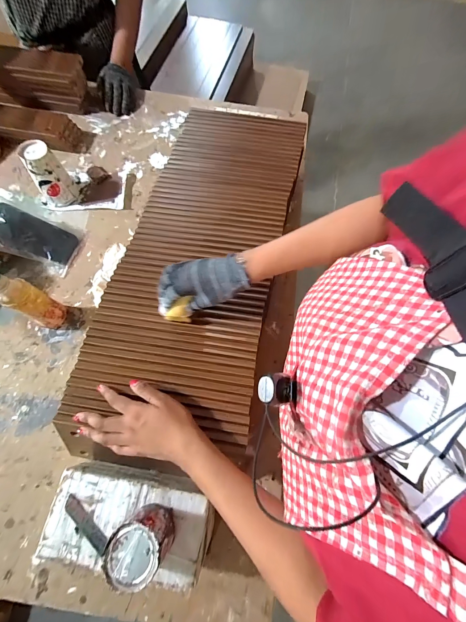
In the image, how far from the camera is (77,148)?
0.775 metres

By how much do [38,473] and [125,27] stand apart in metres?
1.284

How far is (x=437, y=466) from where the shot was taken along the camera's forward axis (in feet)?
0.446

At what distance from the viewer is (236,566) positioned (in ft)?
1.412

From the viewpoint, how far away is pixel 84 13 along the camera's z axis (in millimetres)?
775

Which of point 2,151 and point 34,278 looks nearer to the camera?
point 34,278

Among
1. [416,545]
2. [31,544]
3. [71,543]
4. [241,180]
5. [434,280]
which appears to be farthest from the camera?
[241,180]

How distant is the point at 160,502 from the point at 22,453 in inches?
11.82

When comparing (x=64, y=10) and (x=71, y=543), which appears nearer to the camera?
(x=71, y=543)

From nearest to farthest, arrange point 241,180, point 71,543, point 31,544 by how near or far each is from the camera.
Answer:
point 71,543
point 31,544
point 241,180

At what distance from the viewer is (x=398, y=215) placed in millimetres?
219

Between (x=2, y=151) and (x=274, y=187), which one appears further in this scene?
(x=2, y=151)

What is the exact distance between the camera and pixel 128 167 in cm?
75.4

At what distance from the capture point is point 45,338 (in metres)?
0.572

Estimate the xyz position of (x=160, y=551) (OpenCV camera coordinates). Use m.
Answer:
(-0.084, 0.278, 0.309)

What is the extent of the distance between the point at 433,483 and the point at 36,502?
600 mm

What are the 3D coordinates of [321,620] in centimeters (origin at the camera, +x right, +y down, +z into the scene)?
(8.4, 29.5, 25.4)

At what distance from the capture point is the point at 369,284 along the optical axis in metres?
0.218

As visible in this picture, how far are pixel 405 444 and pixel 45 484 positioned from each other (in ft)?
1.907

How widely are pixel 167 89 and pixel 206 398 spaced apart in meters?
2.336

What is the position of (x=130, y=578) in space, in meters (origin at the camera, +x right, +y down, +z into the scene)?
(-0.114, 0.296, 0.296)

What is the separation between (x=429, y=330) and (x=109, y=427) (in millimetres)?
400

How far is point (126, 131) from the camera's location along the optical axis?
80.1 cm
